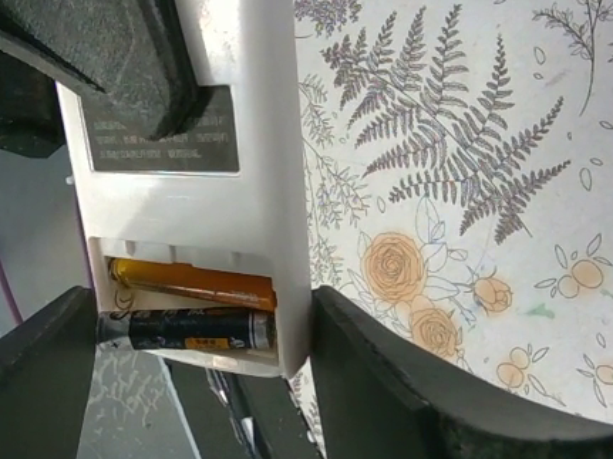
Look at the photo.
what is distance of the surface at (4, 425) to the camera
Give it in centimeters. No need to be exact. Just the number.
=> 8
what is distance of the surface at (424, 365) to the camera
Give it in centimeters. No need to be exact. Just the number.
=> 10
what is distance of the surface at (224, 218) to the camera
Give it in centimeters. No need to be exact. Just the number.
=> 13
what is distance of the surface at (242, 233) to the camera
Give it in centimeters. No need to be exact. Just the number.
=> 13
what is distance of the surface at (289, 121) to the camera
Give it in centimeters. No need to be exact. Just the number.
=> 12
what is distance of the surface at (174, 87) to the camera
Give it in centimeters. No need to be exact. Just the number.
=> 11
Tell me the distance from the viewpoint to the surface at (481, 309). Give it in centimeters. No need to be exact. Just the number.
=> 32
How far is the surface at (289, 121) located from the surface at (481, 309) in centimeters? No need to be exact. Just the number.
=> 23
